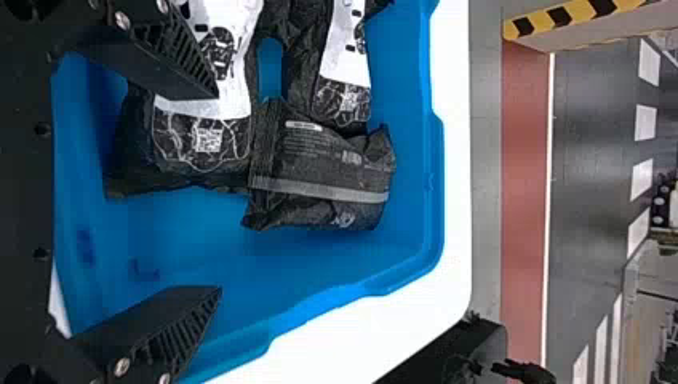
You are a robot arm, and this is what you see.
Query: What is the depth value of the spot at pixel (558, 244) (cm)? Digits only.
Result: 282.6
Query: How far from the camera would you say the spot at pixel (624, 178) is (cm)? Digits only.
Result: 420.7
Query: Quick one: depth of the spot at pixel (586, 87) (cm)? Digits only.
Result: 306.3
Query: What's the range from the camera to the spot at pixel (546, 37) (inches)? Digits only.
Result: 84.8
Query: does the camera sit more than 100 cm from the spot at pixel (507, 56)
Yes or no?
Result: yes
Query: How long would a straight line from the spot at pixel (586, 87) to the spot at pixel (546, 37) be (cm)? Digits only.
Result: 127.2
